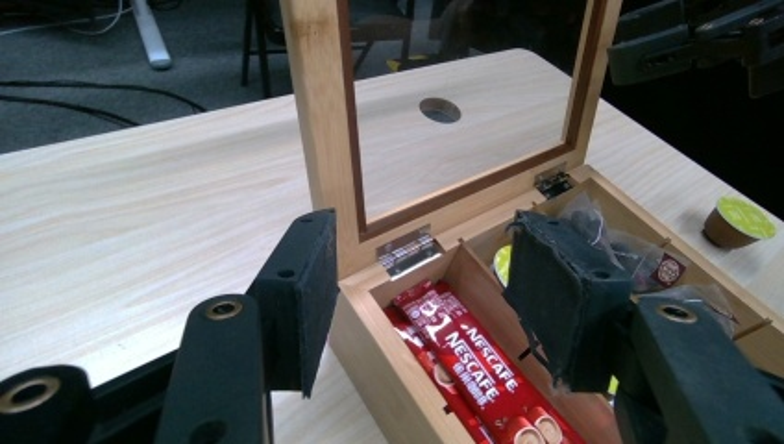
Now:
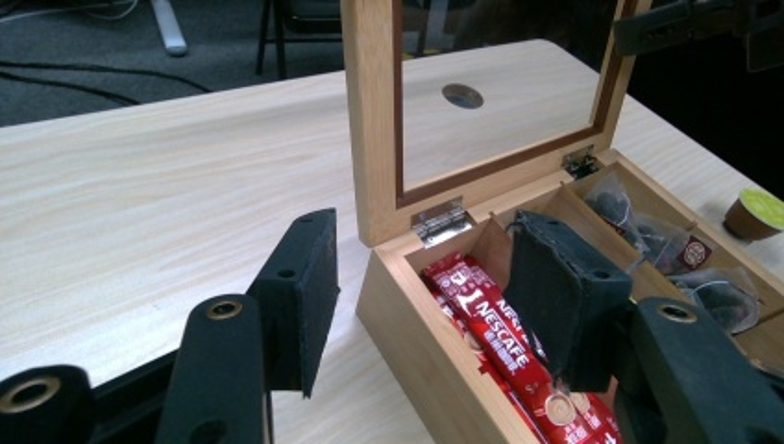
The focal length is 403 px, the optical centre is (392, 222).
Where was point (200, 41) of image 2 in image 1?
[185, 54]
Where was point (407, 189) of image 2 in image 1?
[371, 221]
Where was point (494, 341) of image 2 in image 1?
[463, 374]
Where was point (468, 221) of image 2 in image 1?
[437, 249]
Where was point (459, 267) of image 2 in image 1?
[429, 296]
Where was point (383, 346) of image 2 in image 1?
[355, 379]
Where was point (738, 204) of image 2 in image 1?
[715, 213]
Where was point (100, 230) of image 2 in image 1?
[64, 267]
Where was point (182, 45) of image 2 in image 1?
[166, 58]
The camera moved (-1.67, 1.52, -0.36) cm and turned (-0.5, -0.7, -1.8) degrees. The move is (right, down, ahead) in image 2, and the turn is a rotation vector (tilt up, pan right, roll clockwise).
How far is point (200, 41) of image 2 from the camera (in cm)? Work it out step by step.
Match in image 1: (185, 54)
Lens distortion: small
Without the rotation = (185, 54) rotated by (0.5, 0.7, 1.8) degrees = (196, 45)
Parallax in x = 196 - 200 = -4 px, too small to triangulate
Depth ≈ 155.0 cm
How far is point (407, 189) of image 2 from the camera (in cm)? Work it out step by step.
Match in image 1: (371, 221)
Lens distortion: small
Without the rotation = (371, 221) rotated by (0.5, 0.7, 1.8) degrees = (376, 217)
Parallax in x = 376 - 407 = -31 px
Pixels from centre = 376 - 392 = -16 px
Depth = (focal length · move right - pixels from centre · move ahead) / parallax = (403 · (-1.67) - (-16) · (-0.36)) / (-31) = (-673.01 - 5.76) / (-31) = -678.77 / (-31) = 21.9 cm
